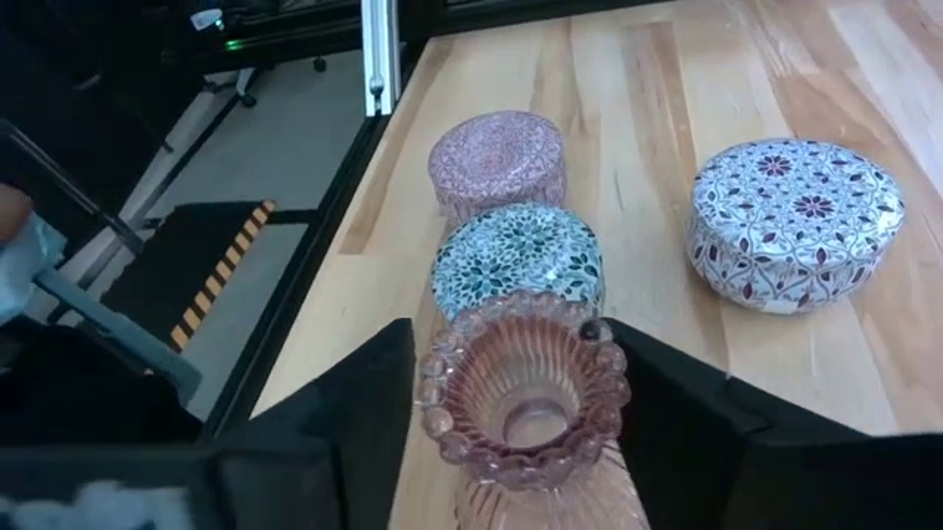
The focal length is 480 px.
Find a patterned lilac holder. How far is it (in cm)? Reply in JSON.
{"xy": [797, 218], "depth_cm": 15.5}
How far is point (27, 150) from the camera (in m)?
1.66
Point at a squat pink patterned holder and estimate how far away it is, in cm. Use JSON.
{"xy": [495, 159], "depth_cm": 21.2}
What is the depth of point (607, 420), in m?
0.08
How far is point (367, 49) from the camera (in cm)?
34.4
